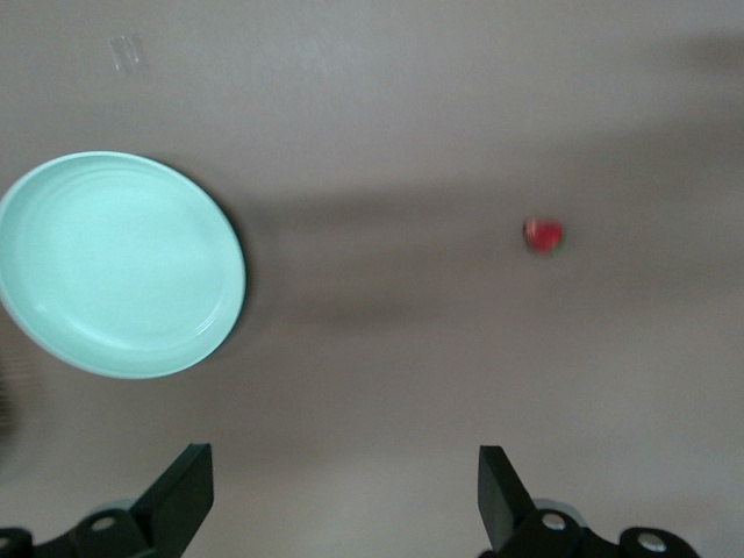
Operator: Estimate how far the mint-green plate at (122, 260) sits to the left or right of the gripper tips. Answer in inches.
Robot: left 8.3 inches
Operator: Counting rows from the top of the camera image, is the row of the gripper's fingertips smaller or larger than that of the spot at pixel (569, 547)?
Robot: smaller
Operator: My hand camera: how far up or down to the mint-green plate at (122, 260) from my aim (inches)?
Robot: up 2.4 inches
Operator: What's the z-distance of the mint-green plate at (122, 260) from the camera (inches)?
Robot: about 15.4 inches
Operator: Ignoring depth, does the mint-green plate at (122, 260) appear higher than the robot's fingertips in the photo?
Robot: yes
